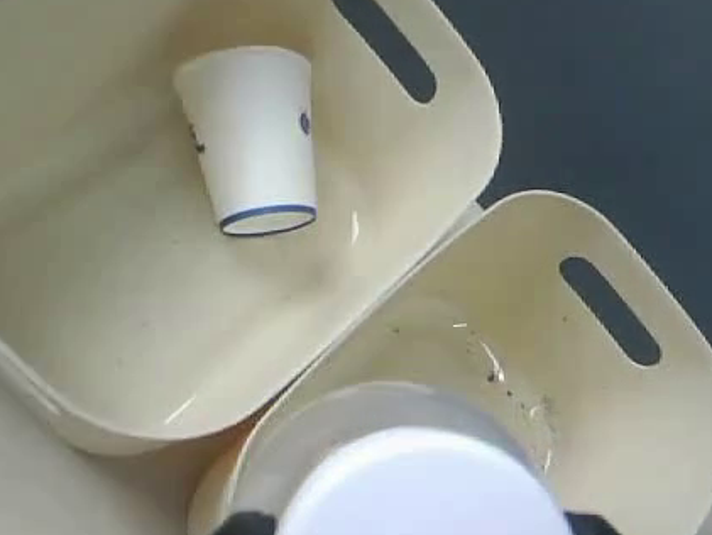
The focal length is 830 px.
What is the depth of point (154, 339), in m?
0.44
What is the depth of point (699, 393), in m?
0.43
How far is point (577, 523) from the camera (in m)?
0.11
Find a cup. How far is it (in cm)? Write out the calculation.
Position in the image: (249, 139)
Opposite edges: (241, 46), (249, 235)
Size in the image = √((249 − 241)² + (235 − 46)²) = 189 px
True size ≈ 9.7 cm
Depth = focal length × true size ÷ size in the image = 830 × 9.7 ÷ 189 = 42.6 cm
